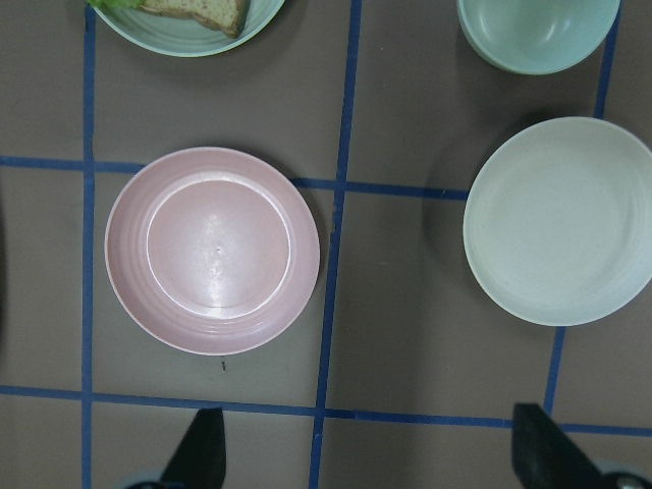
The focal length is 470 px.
> Say whether the pale pink plate seen at (211,243) is less than 20 cm from the pincer tips. Reply YES or NO.
NO
